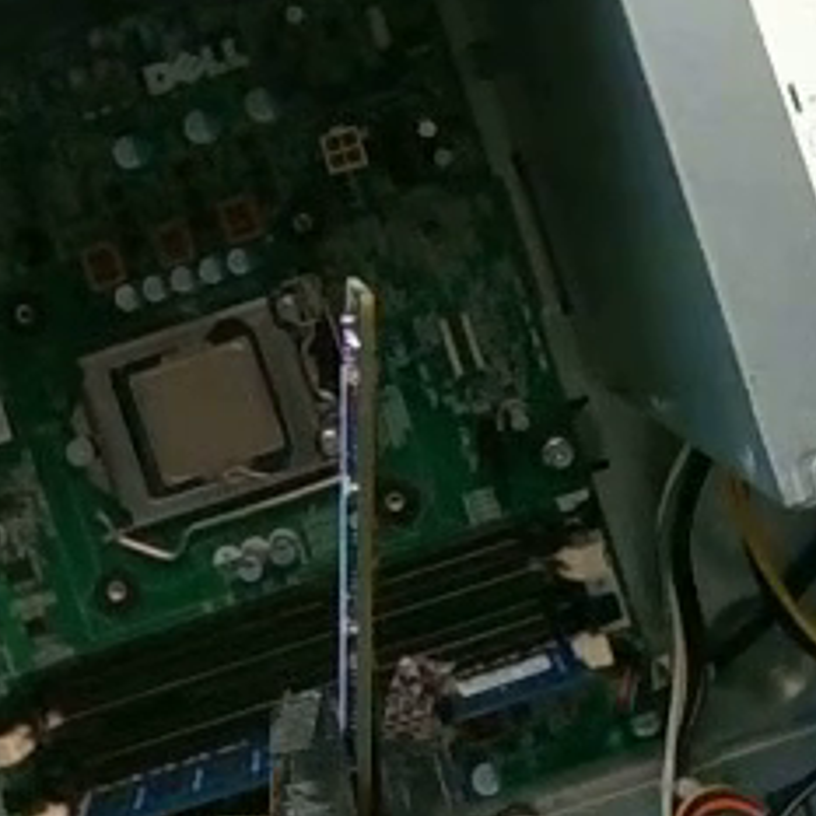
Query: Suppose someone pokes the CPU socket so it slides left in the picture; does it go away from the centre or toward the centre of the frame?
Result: Away from the centre
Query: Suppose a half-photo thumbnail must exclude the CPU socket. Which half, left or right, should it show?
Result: Right
